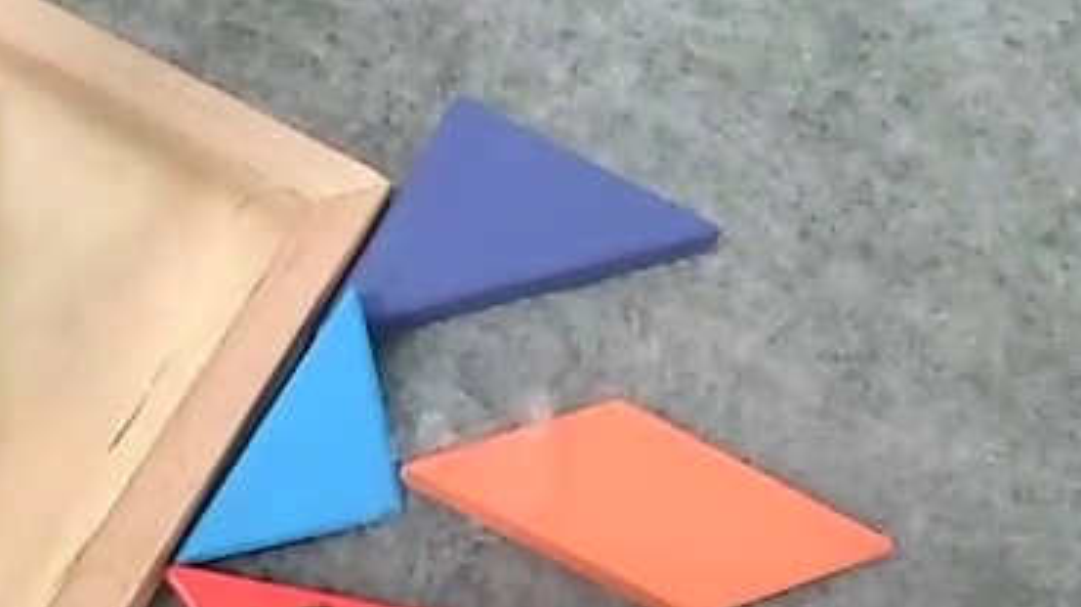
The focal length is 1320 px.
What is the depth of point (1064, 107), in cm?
23.8
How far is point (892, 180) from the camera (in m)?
0.229
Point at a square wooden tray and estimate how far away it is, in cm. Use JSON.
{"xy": [60, 63], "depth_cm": 21.5}
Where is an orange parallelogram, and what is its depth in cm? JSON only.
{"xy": [648, 505], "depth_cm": 19.5}
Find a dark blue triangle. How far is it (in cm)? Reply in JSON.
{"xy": [517, 209], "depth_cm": 21.1}
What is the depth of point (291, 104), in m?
0.223
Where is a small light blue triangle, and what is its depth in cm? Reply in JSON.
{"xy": [309, 458], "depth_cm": 19.2}
